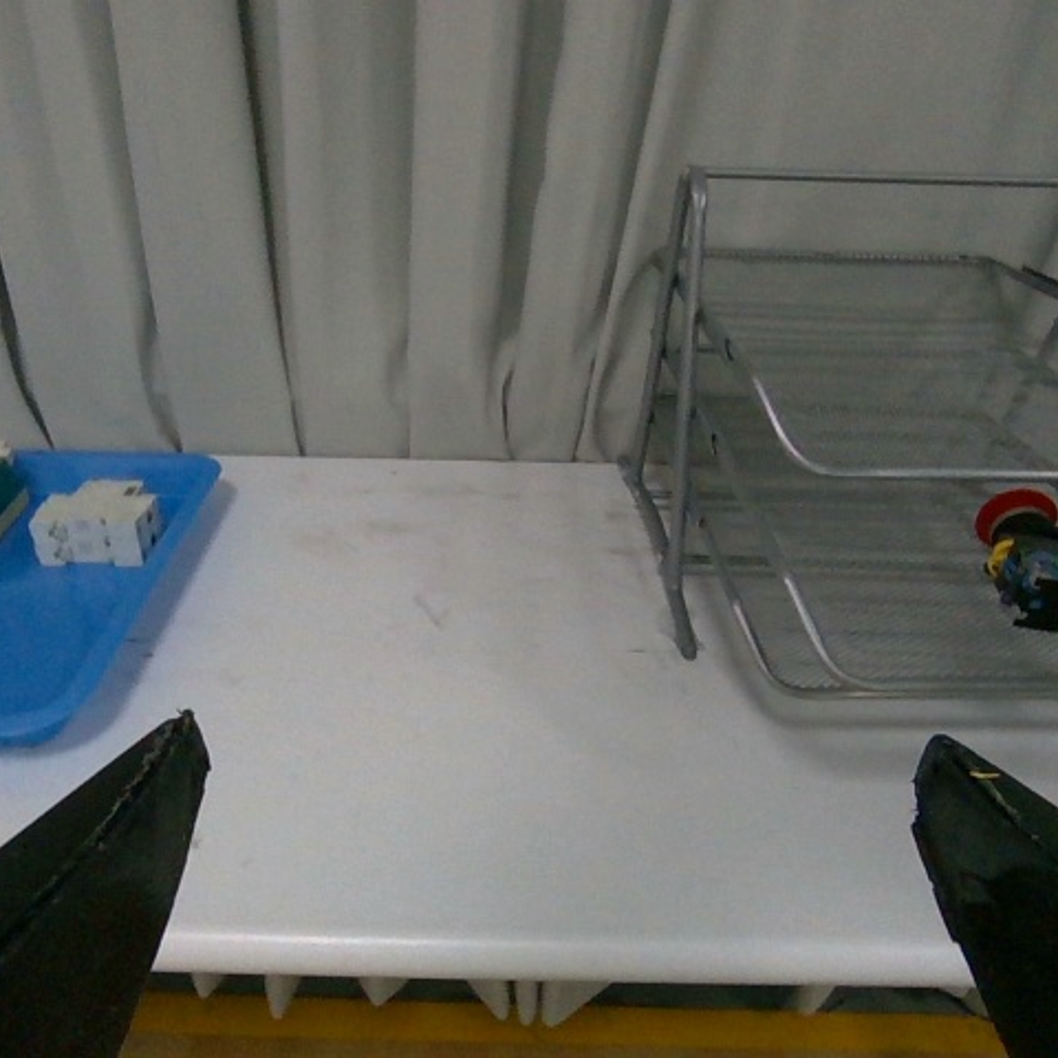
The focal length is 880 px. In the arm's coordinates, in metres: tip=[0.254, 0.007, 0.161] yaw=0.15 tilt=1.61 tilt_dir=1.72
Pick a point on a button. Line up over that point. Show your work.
Button: pixel (1039, 563)
Where the gripper would land: below the picture
Gap right in the picture ≈ 0.255 m
Gap up in the picture ≈ 0.265 m
Picture right, in the arm's axes = (cos(yaw), sin(yaw)) = (cos(0.15), sin(0.15)) = (0.989, 0.149)
Picture up, in the arm's axes = (-sin(yaw), cos(yaw)) = (-0.149, 0.989)
Move = gap right × picture right + gap up × picture up = 0.255 × (0.989, 0.149) + 0.265 × (-0.149, 0.989) = (0.213, 0.300) m
Target = tip + move = (0.254, 0.007) + (0.213, 0.300) = (0.467, 0.307) m
Distance to move = √(0.213² + 0.300²) = 0.368 m
Lined up already (within 0.02 m)? 0.368 ≥ 0.02, so no
